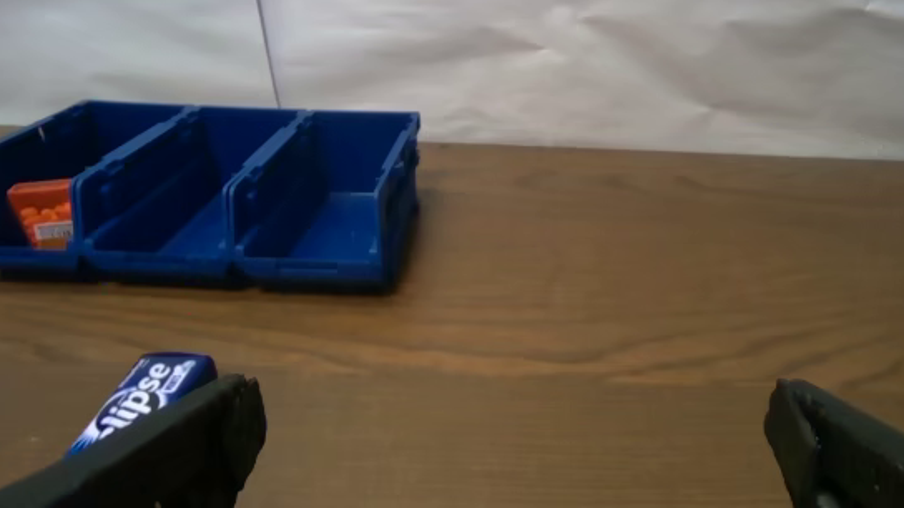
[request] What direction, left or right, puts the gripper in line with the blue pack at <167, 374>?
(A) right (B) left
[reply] B
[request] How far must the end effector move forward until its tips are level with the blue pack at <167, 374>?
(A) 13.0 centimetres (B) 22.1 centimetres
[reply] A
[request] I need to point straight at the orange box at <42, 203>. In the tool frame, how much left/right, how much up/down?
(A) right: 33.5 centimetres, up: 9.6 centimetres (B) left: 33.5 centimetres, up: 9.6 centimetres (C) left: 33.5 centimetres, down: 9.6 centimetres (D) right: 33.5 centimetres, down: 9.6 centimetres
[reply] C
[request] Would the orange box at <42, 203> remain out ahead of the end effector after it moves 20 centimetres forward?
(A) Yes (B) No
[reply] A
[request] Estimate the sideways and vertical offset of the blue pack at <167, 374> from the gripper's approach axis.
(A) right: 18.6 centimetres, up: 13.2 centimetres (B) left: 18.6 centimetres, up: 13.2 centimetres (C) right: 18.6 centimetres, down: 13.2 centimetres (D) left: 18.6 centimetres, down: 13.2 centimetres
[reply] D
